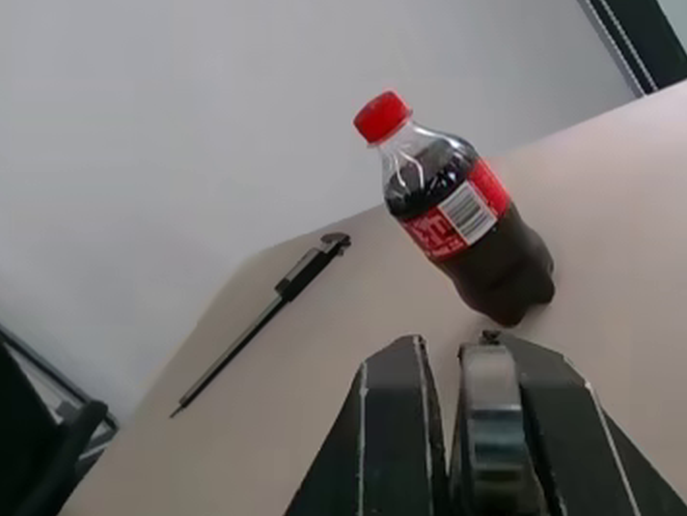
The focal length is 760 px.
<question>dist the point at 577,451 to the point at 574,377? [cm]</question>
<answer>1.3 centimetres</answer>
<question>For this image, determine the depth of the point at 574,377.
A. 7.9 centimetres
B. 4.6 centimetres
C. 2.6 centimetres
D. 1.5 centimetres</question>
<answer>A. 7.9 centimetres</answer>
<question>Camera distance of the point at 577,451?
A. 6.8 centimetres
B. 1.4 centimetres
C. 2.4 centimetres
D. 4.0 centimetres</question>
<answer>A. 6.8 centimetres</answer>
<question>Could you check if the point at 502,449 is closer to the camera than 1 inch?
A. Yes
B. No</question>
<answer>B. No</answer>
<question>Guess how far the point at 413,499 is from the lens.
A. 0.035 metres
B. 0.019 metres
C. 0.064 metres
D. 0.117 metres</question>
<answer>C. 0.064 metres</answer>
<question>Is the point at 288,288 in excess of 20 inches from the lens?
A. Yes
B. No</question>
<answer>A. Yes</answer>
